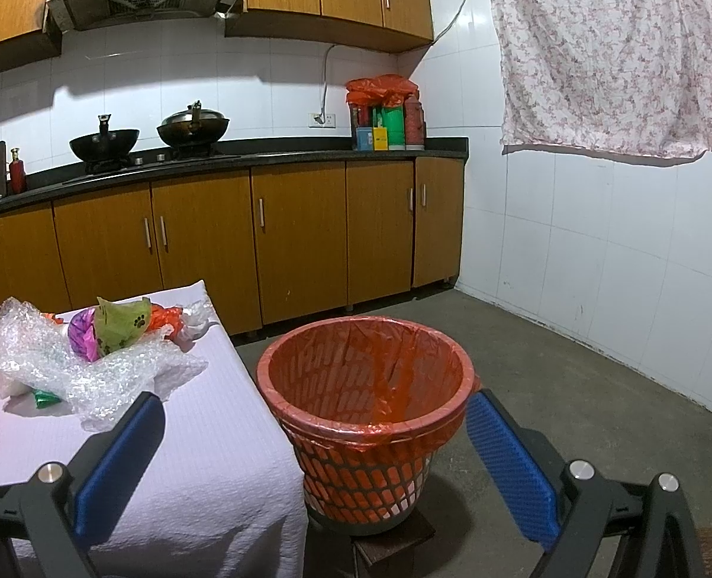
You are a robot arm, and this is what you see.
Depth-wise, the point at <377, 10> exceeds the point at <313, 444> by 1.142 m.
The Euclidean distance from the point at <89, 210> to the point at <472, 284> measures 1.846 m.
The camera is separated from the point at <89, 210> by 0.982 m.
